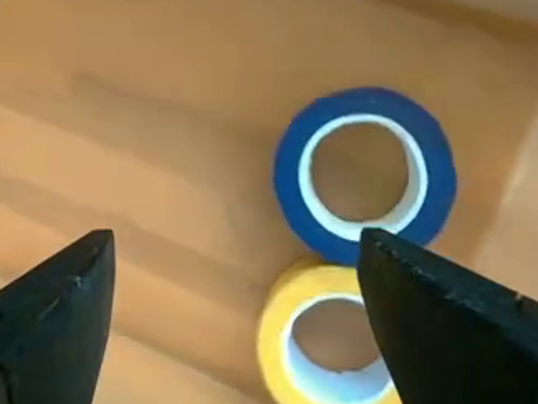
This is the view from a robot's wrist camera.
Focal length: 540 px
Query: Compute the lateral displacement of the blue tape roll at (x=369, y=105) from the center of the fingertips.
A. left 2 in
B. right 2 in
Result: B
Query: Compute the depth of the yellow tape roll at (x=343, y=403) in camera coordinates.
A. 23 in
B. 8 in
C. 13 in
Result: B
Query: With respect to the gripper, is the yellow tape roll at (x=343, y=403) located on the left or on the right?
A. right
B. left
Result: A
Query: How far forward, along the gripper's axis, is the blue tape roll at (x=369, y=105) from the tips of the jaws?
A. 7 in
B. 3 in
Result: B
